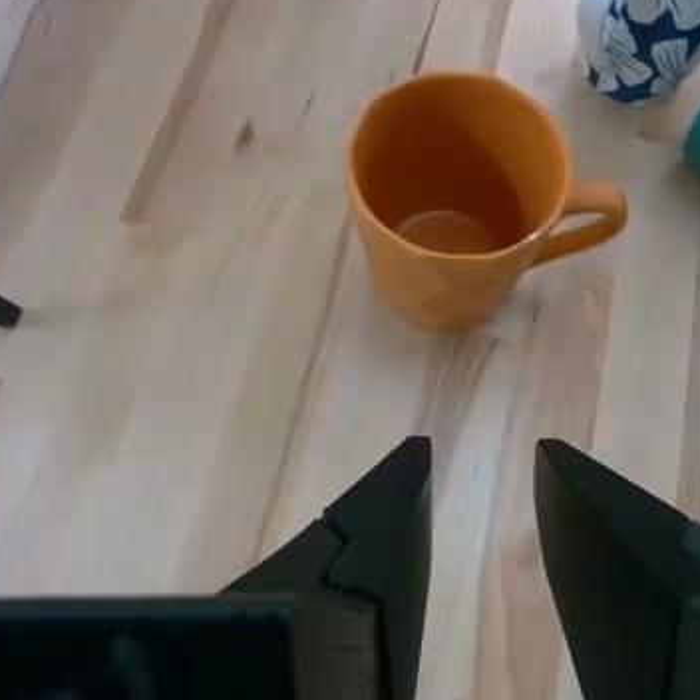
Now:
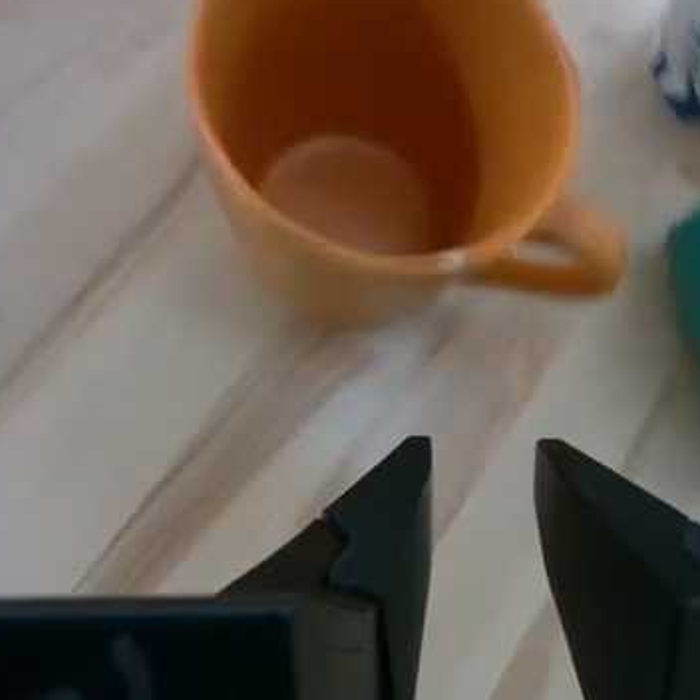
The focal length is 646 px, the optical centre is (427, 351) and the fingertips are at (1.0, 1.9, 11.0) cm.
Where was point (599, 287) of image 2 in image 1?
[619, 225]
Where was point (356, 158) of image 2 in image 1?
[437, 221]
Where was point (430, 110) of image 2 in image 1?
[471, 171]
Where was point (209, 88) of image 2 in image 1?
[359, 180]
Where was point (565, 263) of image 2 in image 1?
[591, 221]
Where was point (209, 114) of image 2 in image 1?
[362, 193]
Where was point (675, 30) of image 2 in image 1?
[591, 53]
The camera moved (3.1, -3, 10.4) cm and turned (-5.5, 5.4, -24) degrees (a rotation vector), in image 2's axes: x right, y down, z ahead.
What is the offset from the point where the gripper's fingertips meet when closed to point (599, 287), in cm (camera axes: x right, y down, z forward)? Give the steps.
Same point in image 1: (619, 225)
Lens distortion: small
Without the rotation = (619, 225) rotated by (5.5, -5.4, 24) degrees = (605, 242)
Parallax in y = 242 - 287 = -45 px
Pixels from centre = 242 - 351 = -109 px
Depth = (focal length * move down - pixels from centre * move ahead) / parallax = (646 * (-3) - (-109) * 10.4) / (-45) = (-1938 - (-1133.6)) / (-45) = -804.4 / (-45) = 17.9 cm
Right of the camera = (x - centre x) * depth / focal length = (599 - 427) * 17.9 / 646 = 4.8 cm
Down from the camera = (y - centre y) * depth / focal length = (287 - 351) * 17.9 / 646 = -1.8 cm
Offset = (right, down, depth) - fingertips = (4.8, -1.8, 17.9) - (1.0, 1.9, 11.0) = (3.8, -3.7, 6.9) cm
Would closing now pinch that exact spot? no
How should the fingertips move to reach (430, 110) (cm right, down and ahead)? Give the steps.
Same point in image 1: (471, 171)
Lens distortion: small
Without the rotation = (471, 171) rotated by (5.5, -5.4, 24) degrees = (496, 128)
Parallax in x = 496 - 430 = 66 px
Pixels from centre = 496 - 427 = 69 px
Depth = (focal length * move right - pixels from centre * move ahead) / parallax = (646 * 3.1 - 69 * 10.4) / 66 = (2002.6 - 717.6) / 66 = 1285 / 66 = 19.5 cm
Right of the camera = (x - centre x) * depth / focal length = (430 - 427) * 19.5 / 646 = 0.1 cm
Down from the camera = (y - centre y) * depth / focal length = (110 - 351) * 19.5 / 646 = -7.3 cm
Offset = (right, down, depth) - fingertips = (0.1, -7.3, 19.5) - (1.0, 1.9, 11.0) = (-0.9, -9.2, 8.5) cm
Would closing now pinch that exact spot? no
